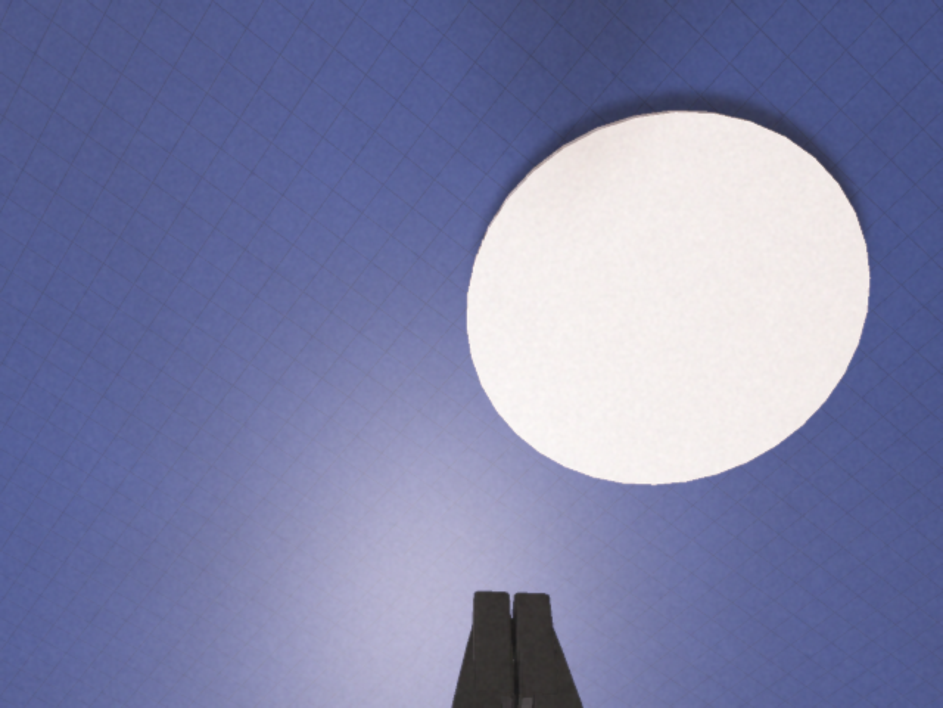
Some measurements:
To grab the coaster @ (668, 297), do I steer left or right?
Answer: right
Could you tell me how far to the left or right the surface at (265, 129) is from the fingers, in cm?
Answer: left by 5.7
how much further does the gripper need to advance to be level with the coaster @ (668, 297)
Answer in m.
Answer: 0.072
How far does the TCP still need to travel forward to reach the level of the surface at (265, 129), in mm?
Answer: 79
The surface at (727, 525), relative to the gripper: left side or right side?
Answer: right
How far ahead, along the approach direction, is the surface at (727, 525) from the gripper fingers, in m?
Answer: 0.075
